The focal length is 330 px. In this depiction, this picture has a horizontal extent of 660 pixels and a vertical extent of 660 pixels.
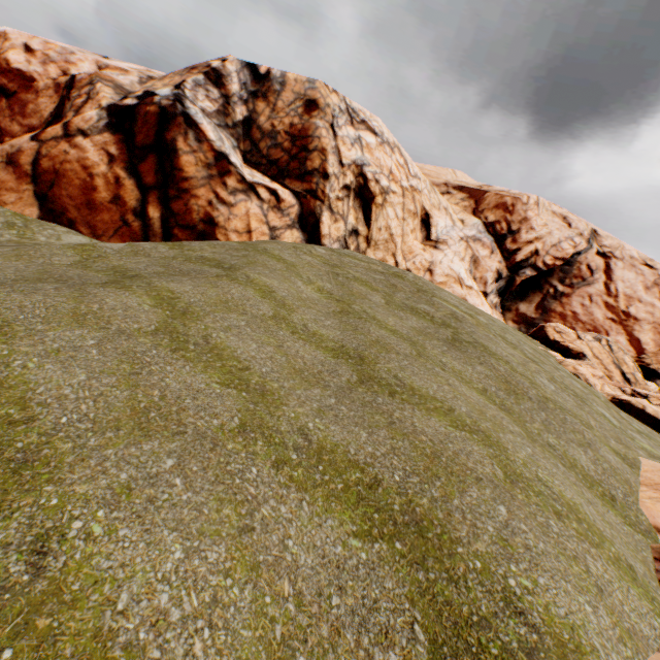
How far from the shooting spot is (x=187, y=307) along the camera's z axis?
7.74 metres

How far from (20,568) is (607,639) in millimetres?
5346

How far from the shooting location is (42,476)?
3.18 metres

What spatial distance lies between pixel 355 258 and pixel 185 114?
40.2 feet

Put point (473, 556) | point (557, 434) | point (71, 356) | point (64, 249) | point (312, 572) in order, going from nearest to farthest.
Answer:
point (312, 572) < point (473, 556) < point (71, 356) < point (557, 434) < point (64, 249)

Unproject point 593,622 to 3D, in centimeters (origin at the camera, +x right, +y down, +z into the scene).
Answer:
(269, 298, 337)

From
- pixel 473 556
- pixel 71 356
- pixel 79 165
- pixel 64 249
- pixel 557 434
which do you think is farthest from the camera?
pixel 79 165

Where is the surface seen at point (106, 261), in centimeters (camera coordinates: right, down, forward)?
(-736, -226, 1088)

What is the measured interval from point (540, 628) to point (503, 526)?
1.10m

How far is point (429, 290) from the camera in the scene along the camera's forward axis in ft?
54.7

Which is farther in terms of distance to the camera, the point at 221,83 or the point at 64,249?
the point at 221,83

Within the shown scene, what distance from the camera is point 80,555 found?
2646 mm

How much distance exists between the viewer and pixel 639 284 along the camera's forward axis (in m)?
35.6

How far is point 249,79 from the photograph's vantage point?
21.4 meters

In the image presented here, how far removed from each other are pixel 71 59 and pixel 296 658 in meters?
31.3

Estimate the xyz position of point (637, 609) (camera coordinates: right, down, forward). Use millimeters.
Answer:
(3837, 3490, 4113)

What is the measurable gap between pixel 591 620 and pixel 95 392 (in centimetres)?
635

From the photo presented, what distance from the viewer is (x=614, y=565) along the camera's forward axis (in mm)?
4641

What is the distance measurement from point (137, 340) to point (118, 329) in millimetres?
493

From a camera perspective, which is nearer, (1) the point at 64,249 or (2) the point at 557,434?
(2) the point at 557,434

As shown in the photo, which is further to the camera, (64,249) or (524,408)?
(64,249)

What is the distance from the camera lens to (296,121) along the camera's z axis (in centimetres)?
2103

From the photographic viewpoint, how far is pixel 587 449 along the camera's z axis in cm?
857
